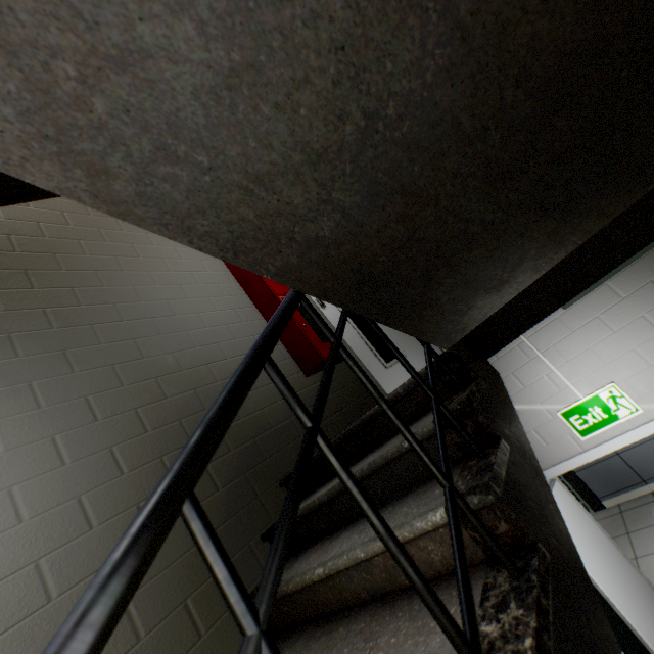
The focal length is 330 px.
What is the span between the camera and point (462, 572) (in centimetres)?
69

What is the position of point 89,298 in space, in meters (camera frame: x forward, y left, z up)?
(2.26, 1.64, 0.19)

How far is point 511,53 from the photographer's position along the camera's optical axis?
65cm

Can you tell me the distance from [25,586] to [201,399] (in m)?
1.17

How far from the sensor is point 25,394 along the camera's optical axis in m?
1.67

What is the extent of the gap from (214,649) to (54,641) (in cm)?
165

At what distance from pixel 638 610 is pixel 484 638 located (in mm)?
2944

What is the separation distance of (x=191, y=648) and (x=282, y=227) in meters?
1.83

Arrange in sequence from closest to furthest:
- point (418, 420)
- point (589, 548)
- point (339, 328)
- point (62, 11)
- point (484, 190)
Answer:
point (62, 11) < point (484, 190) < point (339, 328) < point (418, 420) < point (589, 548)

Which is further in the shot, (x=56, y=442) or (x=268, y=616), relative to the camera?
(x=56, y=442)

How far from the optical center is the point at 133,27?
1.63 ft

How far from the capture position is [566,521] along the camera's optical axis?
8.60ft

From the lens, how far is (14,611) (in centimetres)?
121

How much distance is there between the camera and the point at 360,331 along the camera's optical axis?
288 centimetres

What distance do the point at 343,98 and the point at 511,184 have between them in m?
0.52

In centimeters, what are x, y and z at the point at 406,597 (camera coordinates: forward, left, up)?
(105, -25, -87)

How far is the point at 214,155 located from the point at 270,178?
0.39ft

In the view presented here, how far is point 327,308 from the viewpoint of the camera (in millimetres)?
2891

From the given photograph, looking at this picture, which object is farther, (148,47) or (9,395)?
(9,395)

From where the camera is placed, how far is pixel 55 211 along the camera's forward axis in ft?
8.50

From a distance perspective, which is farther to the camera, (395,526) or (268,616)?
(395,526)

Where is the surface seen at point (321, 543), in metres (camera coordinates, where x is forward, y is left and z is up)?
(1.59, 0.03, -1.05)

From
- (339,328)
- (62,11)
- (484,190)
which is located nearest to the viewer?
(62,11)
